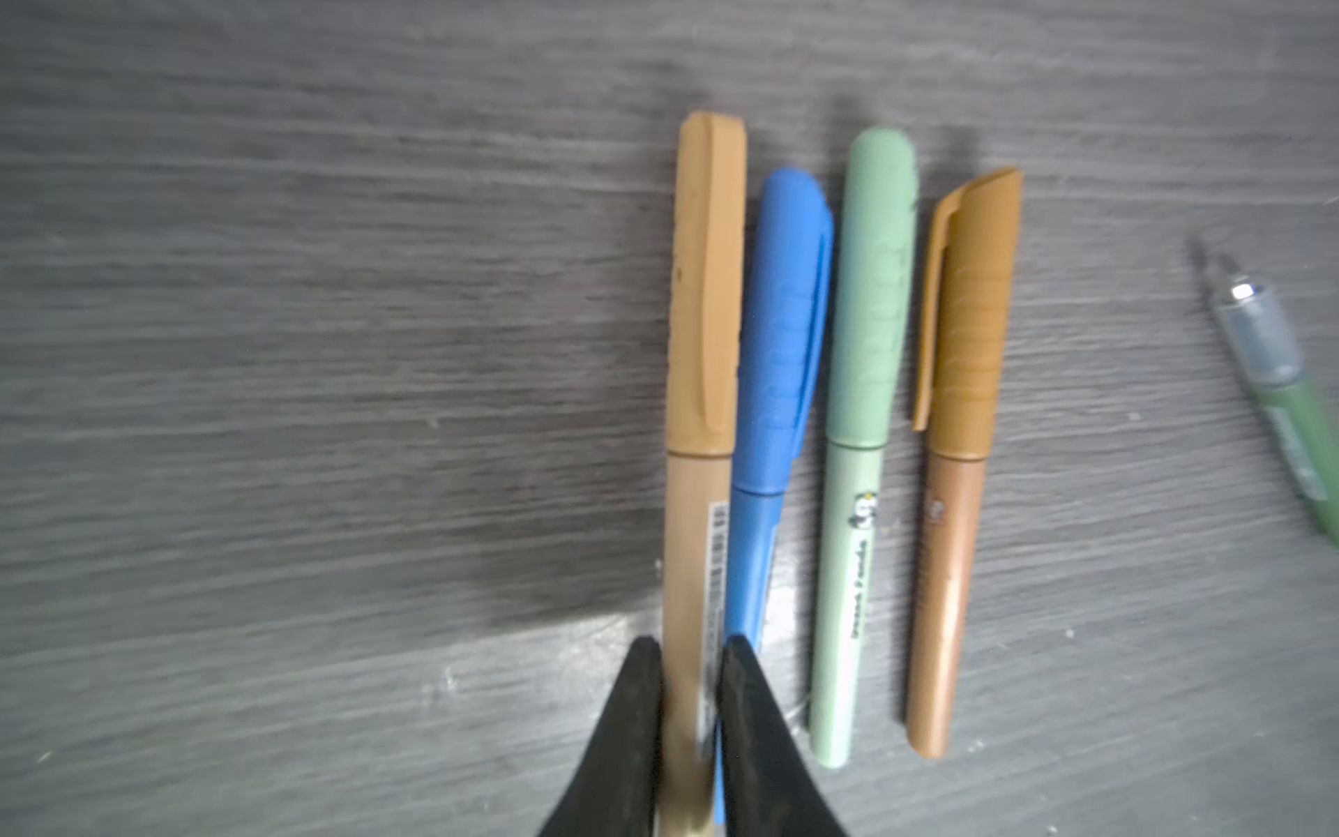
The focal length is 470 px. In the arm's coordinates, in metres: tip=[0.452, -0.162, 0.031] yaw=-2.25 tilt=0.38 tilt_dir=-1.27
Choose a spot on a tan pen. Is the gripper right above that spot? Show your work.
Tan pen: at (700, 508)
Where the gripper would land: (682, 669)
Error right in the image ~ 0.002 m
Error up in the image ~ 0.035 m
Image right, in the arm's axes = (cos(yaw), sin(yaw)) = (cos(-2.25), sin(-2.25)) = (-0.628, -0.778)
Image up, in the arm's axes = (-sin(yaw), cos(yaw)) = (0.778, -0.628)
Move = error right * image right + error up * image up = 0.002 * (-0.628, -0.778) + 0.035 * (0.778, -0.628) = (0.026, -0.024) m
New position = tip + move = (0.452, -0.162) + (0.026, -0.024) = (0.478, -0.186) m
Distance to move = sqrt(0.026**2 + (-0.024)**2) = 0.035 m
Lined up (within 0.02 m)? 0.035 >= 0.02, so no
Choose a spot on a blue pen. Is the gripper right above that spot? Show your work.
Blue pen: at (760, 544)
Where the gripper would land: (682, 669)
Error right in the image ~ 0.018 m
Error up in the image ~ 0.022 m
Image right, in the arm's axes = (cos(yaw), sin(yaw)) = (cos(-2.25), sin(-2.25)) = (-0.628, -0.778)
Image up, in the arm's axes = (-sin(yaw), cos(yaw)) = (0.778, -0.628)
Move = error right * image right + error up * image up = 0.018 * (-0.628, -0.778) + 0.022 * (0.778, -0.628) = (0.006, -0.028) m
New position = tip + move = (0.452, -0.162) + (0.006, -0.028) = (0.458, -0.190) m
Distance to move = sqrt(0.006**2 + (-0.028)**2) = 0.029 m
Lined up (within 0.02 m)? 0.029 >= 0.02, so no
